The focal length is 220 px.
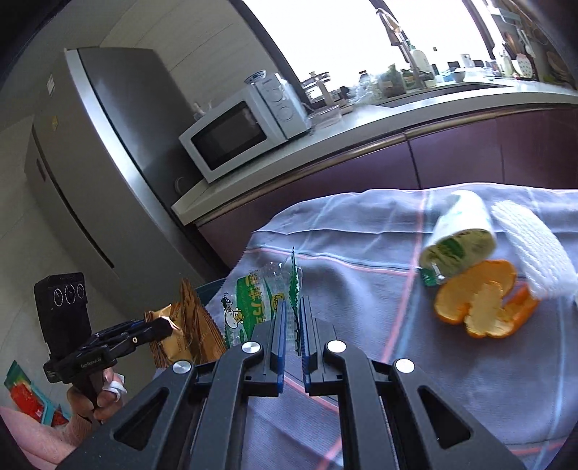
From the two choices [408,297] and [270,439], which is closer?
[270,439]

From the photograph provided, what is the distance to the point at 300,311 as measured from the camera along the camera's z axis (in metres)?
0.11

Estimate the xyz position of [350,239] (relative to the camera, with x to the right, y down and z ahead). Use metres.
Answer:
(0.080, -0.016, 0.288)

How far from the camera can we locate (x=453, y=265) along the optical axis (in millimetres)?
156

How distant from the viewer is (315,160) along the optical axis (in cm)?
55.2

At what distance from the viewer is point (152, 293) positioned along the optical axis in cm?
88.3

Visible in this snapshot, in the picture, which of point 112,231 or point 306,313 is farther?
point 112,231

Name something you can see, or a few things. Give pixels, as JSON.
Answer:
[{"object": "green-printed wrapper", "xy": [257, 300]}]

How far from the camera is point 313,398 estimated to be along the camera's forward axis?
158 millimetres

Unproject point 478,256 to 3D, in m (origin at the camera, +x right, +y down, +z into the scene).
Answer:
(0.160, 0.005, 0.139)

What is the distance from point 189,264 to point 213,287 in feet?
0.92

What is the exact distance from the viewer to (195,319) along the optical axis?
6.57 inches

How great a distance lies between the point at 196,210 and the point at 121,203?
0.29m

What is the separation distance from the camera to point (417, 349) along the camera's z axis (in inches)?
5.83

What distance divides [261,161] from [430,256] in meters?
0.61

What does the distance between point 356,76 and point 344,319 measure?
1.17 metres

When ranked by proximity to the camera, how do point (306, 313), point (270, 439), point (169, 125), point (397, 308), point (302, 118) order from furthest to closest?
1. point (169, 125)
2. point (302, 118)
3. point (397, 308)
4. point (270, 439)
5. point (306, 313)

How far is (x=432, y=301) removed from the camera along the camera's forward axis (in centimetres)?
17.1
